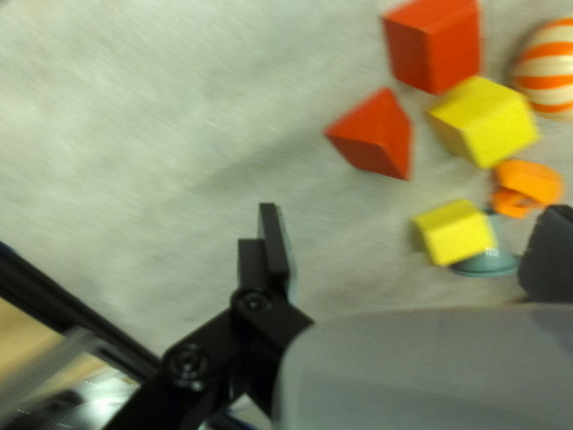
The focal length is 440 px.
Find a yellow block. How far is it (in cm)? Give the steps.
Pixel: (483, 120)
Endpoints: (443, 143), (524, 96)
Size in the image = sqrt((524 - 443)^2 + (143 - 96)^2) = 94 px
True size: about 5.2 cm
Distance from the camera = focal length * true size / size in the image = 440 * 5.2 / 94 = 24.3 cm
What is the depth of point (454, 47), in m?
0.209
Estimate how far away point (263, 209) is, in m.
0.140
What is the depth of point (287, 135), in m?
0.265
